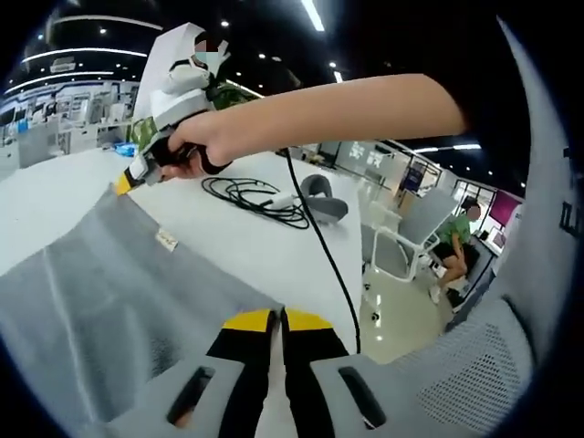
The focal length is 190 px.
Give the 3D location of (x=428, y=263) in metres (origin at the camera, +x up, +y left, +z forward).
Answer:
(-0.617, -2.174, 2.296)

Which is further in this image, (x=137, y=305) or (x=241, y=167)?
(x=241, y=167)

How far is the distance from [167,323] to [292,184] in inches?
27.14

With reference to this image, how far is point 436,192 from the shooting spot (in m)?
1.108

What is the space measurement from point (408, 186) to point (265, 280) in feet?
20.611

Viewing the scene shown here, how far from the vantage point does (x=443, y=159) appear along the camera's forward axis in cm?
443.9

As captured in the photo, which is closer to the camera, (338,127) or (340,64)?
(338,127)

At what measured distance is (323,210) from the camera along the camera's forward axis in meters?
0.476

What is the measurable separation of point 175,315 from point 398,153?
21.149ft

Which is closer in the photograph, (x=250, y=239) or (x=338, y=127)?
(x=338, y=127)

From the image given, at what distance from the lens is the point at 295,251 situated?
352mm

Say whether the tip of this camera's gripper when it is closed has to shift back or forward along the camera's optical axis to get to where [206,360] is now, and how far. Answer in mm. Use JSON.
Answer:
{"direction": "back", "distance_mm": 69}

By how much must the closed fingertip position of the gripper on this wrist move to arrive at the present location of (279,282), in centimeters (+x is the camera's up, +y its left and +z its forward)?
(-3.5, 0.5, 14.4)

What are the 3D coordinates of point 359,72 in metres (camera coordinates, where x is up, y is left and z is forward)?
(3.132, -1.544, 2.912)

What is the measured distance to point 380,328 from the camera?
1204 millimetres

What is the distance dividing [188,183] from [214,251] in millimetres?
295

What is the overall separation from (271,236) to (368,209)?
120.3 cm

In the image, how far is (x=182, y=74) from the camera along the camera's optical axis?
0.485 ft

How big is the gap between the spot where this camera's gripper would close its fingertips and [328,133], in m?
0.132

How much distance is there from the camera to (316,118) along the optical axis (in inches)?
5.36

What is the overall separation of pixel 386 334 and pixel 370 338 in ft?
0.603

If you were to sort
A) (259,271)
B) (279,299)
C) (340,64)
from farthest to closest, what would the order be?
(340,64) > (259,271) > (279,299)

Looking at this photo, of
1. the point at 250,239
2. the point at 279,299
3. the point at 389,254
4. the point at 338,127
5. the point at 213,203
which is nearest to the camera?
the point at 338,127

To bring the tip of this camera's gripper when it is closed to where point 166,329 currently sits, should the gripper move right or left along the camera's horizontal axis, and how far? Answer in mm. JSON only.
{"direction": "left", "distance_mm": 110}

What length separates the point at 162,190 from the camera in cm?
39.9

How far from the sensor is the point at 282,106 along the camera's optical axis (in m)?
0.138

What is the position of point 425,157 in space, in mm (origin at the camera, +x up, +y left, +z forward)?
(2082, -4491, 4719)
